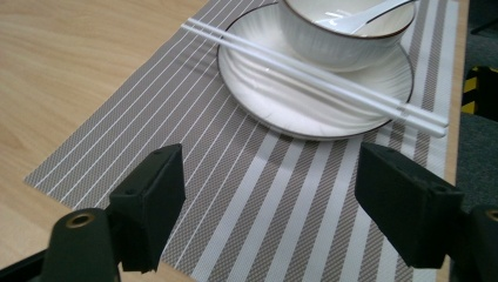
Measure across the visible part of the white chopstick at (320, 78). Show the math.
Physical size ≈ 26.0 cm
Edges: (184, 24), (445, 129)
Size in the image = √((445 - 184)² + (129 - 24)²) = 281 px
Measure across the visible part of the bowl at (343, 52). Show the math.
Physical size ≈ 9.5 cm
Edges: (283, 35), (402, 35)
Size in the image = 402 - 283 = 119 px
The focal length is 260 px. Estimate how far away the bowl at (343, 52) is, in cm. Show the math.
Distance from the camera = focal length × physical size / size in the image = 260 × 9.5 / 119 = 20.8 cm
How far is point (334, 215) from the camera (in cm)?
19.4
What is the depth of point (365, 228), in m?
0.19
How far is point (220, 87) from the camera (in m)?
0.26
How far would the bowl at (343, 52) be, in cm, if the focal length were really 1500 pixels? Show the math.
Distance from the camera = focal length × physical size / size in the image = 1500 × 9.5 / 119 = 119.7 cm
